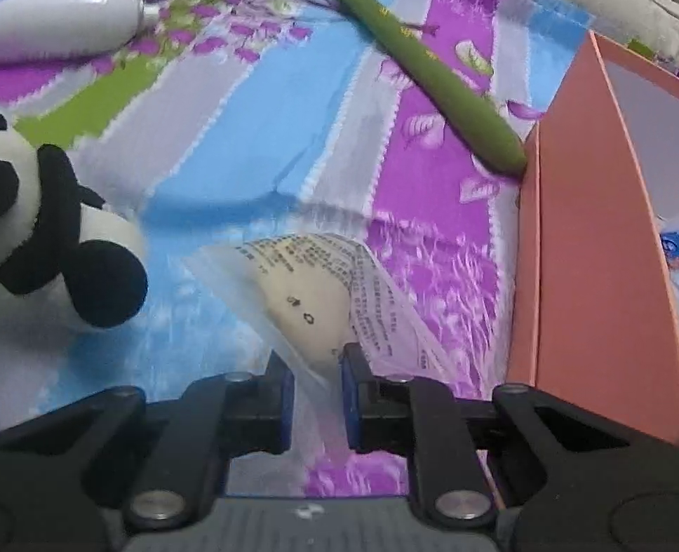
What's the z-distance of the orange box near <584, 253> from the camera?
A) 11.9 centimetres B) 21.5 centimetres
B)
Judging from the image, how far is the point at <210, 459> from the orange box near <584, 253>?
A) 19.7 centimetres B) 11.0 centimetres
A)
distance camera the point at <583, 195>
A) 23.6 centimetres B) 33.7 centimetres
A)
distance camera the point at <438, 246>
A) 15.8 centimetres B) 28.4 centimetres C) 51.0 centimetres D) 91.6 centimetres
B)
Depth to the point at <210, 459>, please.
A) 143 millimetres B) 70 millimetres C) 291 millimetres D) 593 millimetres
B)
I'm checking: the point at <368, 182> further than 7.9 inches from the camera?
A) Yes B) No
A)
